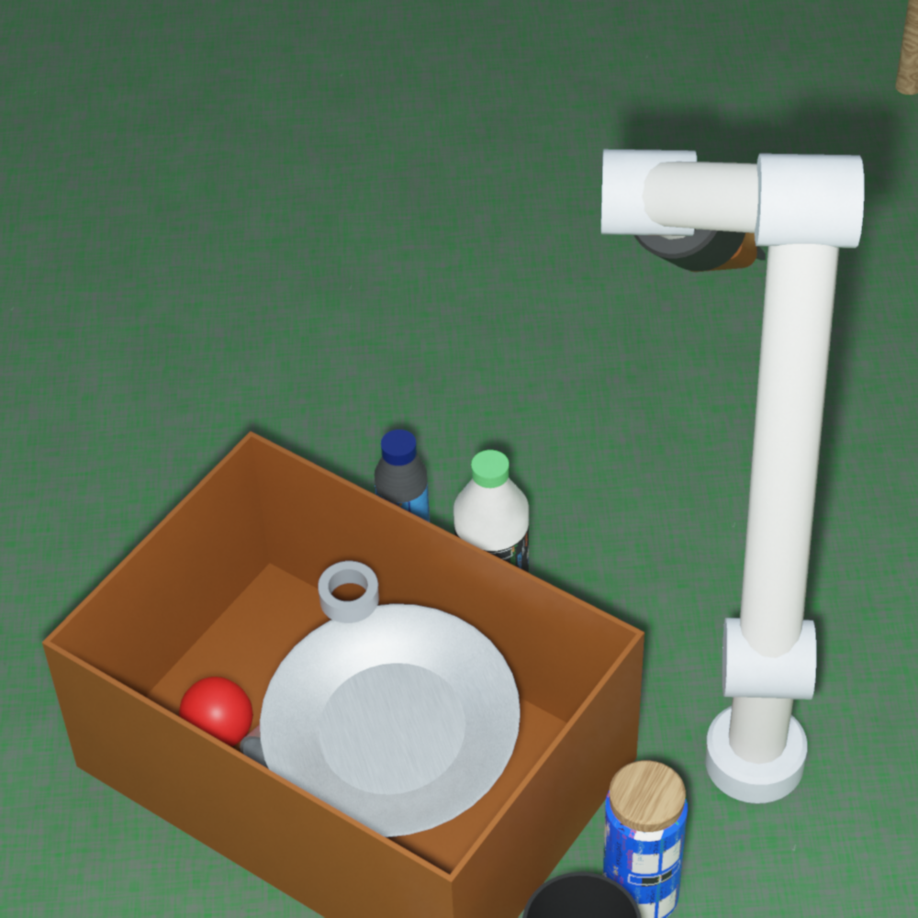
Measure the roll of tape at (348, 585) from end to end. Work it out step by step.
Actual span ~ 5.0 cm
Endpoints: (348, 562), (348, 622)
Span in the image = 622 - 562 = 60 px
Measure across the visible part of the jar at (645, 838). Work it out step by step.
Actual span ~ 5.9 cm
Endpoints: (604, 835), (683, 842)
Span in the image = sqrt((683 - 604)**2 + (842 - 835)**2) = 79 px
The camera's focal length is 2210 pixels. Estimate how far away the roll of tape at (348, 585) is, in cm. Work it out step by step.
Distance from the camera = focal length * actual span / span in the image = 2210 * 5.0 / 60 = 184.2 cm
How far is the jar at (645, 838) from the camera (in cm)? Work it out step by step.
Distance from the camera = focal length * actual span / span in the image = 2210 * 5.9 / 79 = 165.1 cm
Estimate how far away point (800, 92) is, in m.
2.37
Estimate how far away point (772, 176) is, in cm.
144.8
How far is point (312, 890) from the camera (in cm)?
169.7
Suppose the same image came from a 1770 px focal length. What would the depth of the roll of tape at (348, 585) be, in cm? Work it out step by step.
Distance from the camera = focal length * actual span / span in the image = 1770 * 5.0 / 60 = 147.5 cm
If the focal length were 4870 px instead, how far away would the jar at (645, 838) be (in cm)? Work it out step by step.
Distance from the camera = focal length * actual span / span in the image = 4870 * 5.9 / 79 = 363.7 cm
